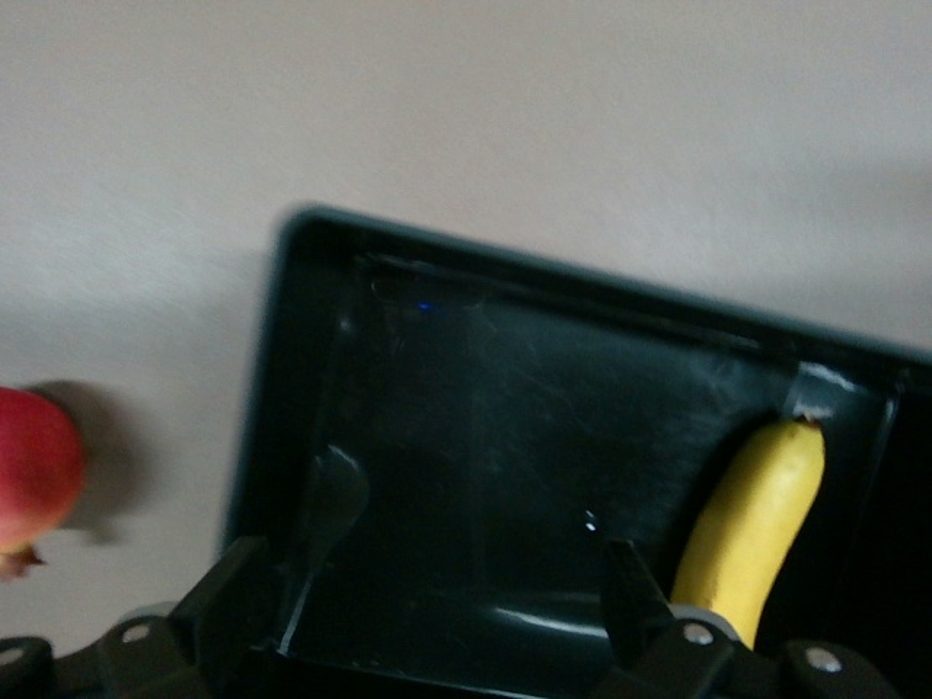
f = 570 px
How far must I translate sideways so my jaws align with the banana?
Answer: 0.142 m right.
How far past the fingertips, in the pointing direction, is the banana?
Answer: 0.101 m.
